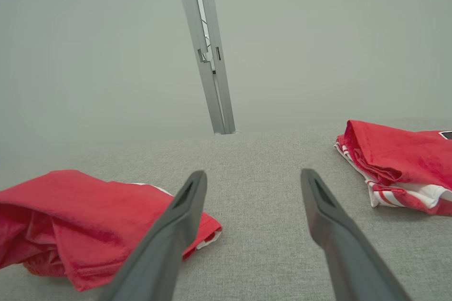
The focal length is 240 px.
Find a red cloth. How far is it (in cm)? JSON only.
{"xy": [66, 223], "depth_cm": 18.1}
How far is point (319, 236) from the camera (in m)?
0.09
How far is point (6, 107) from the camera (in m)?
0.82
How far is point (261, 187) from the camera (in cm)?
30.5
